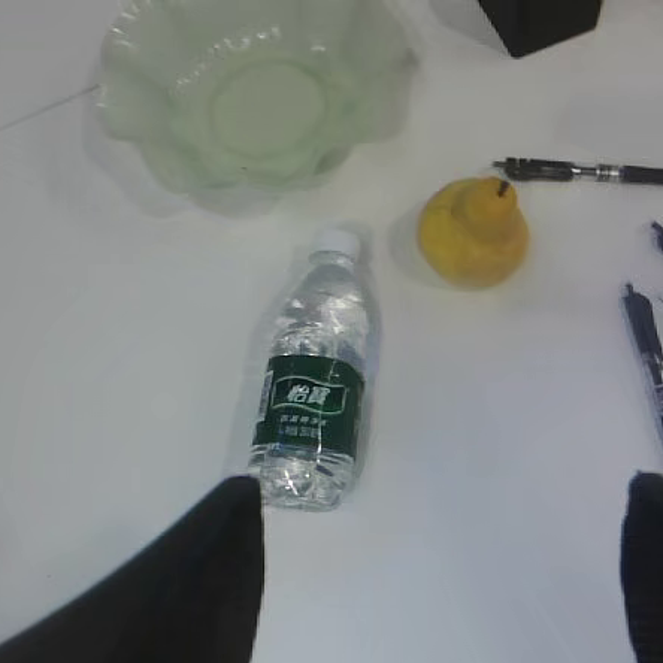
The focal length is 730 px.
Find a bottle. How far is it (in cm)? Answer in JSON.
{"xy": [302, 462], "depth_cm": 41.3}
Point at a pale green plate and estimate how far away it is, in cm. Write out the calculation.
Location: (233, 93)
Opposite edges: (100, 96), (405, 96)
Apparent span = 405 - 100 = 305 px
Real span ~ 21.7 cm
Distance = focal length * real span / apparent span = 730 * 21.7 / 305 = 51.9 cm
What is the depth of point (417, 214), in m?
0.530
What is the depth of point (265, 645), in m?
0.432
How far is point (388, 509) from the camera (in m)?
0.455
